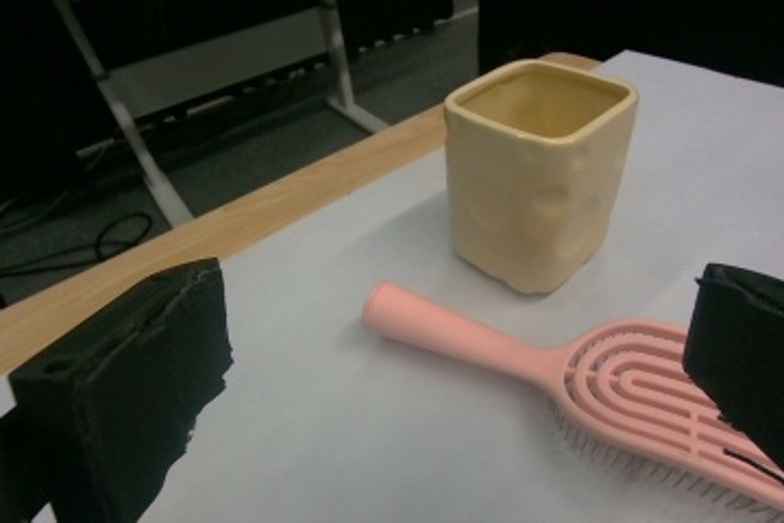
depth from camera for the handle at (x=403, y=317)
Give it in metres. 0.253 m
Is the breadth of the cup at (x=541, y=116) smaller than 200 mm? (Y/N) Y
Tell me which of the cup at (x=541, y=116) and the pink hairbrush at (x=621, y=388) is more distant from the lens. The cup
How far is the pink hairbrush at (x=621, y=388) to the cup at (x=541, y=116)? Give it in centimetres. 17.2 cm
